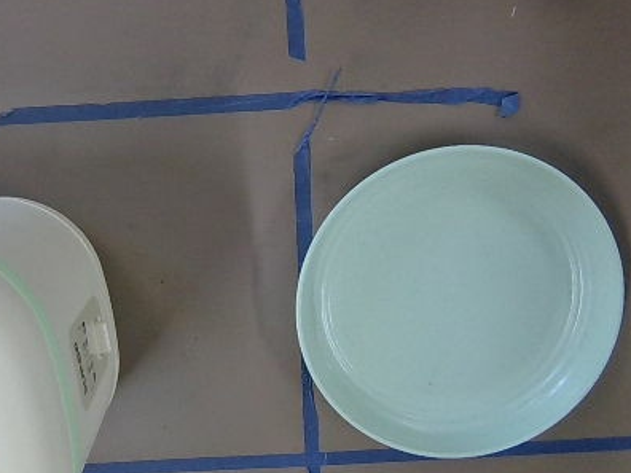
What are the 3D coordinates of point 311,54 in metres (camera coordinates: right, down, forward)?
(-0.003, -0.108, 0.440)

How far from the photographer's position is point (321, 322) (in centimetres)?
46.0

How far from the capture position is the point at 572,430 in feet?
1.656

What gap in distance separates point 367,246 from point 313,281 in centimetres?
4.0

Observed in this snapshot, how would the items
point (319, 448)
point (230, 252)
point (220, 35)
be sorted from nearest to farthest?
point (220, 35) → point (230, 252) → point (319, 448)

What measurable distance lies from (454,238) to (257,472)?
206mm

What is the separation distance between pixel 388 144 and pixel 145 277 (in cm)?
17.4

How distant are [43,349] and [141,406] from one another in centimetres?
18.9

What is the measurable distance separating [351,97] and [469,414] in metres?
0.219

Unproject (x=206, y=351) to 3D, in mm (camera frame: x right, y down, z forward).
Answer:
(-71, 75, 478)

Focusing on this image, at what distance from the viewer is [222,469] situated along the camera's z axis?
0.497m

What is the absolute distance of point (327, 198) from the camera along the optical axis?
1.510 ft

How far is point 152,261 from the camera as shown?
46.2cm

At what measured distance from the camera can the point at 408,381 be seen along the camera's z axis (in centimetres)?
48.2

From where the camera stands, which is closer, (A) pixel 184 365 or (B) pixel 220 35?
(B) pixel 220 35

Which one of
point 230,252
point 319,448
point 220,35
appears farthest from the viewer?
point 319,448

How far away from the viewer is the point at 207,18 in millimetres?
432

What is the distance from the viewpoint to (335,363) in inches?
18.46

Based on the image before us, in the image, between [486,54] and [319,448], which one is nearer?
[486,54]

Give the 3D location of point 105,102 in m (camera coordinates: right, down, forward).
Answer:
(-0.127, -0.081, 0.439)

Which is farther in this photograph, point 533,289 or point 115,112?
point 533,289

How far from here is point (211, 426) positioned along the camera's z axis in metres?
0.489

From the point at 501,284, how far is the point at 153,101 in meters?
0.244
